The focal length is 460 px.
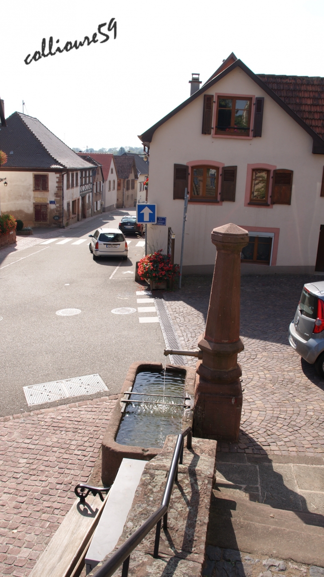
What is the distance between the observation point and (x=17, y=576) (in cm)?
420

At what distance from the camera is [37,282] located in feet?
56.3

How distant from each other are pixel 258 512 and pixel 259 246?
14.9 meters

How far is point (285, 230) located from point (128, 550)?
16.8m

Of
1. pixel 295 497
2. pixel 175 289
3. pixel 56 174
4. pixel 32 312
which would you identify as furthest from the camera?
pixel 56 174

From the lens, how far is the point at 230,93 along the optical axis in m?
16.7

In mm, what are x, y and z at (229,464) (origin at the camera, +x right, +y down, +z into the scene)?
(824, 2157, 5578)

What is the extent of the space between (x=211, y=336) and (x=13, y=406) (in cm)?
390

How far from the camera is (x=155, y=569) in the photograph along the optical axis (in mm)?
2625

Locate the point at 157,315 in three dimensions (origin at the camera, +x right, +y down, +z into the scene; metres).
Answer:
(-0.13, 0.76, 12.84)

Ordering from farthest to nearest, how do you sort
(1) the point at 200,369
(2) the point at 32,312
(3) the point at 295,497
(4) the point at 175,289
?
(4) the point at 175,289 → (2) the point at 32,312 → (1) the point at 200,369 → (3) the point at 295,497

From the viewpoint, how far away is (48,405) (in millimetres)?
7660

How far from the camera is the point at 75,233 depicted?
3609 centimetres

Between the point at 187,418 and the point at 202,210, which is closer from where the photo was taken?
the point at 187,418

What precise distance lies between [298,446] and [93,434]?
293cm

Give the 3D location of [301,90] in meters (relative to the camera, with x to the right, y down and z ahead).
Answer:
(5.60, -7.94, 18.33)

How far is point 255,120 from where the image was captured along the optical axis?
55.4 feet

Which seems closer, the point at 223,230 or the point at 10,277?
the point at 223,230

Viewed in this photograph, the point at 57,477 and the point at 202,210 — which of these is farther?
the point at 202,210

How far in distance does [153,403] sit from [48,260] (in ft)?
56.4

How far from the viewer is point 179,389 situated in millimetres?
7000

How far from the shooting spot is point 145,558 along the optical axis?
2.72 m

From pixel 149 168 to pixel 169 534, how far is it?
16089mm
